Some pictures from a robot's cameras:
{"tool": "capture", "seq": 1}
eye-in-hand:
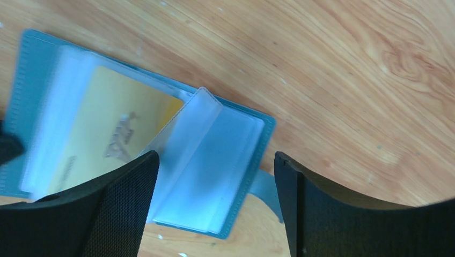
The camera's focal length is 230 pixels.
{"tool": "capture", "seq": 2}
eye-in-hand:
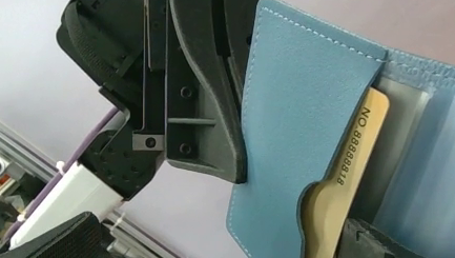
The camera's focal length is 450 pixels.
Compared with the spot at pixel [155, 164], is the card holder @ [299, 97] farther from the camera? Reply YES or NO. NO
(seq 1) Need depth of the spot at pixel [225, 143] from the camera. I'd estimate 0.169 metres.
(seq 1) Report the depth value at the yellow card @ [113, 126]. I'd say 0.148 metres.
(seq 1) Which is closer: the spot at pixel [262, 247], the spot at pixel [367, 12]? the spot at pixel [367, 12]
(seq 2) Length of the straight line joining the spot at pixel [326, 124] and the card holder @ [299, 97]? My estimate is 0.015 metres.
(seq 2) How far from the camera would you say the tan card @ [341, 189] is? About 0.136 metres from the camera.
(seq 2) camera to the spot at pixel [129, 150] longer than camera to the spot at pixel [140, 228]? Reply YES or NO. NO
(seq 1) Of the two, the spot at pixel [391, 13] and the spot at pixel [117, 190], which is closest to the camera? That would be the spot at pixel [117, 190].
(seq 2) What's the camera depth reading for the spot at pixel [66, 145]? 0.814 metres from the camera.
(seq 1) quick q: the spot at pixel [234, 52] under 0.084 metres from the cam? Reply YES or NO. NO
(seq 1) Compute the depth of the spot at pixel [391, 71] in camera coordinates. Estimated at 0.186 metres.
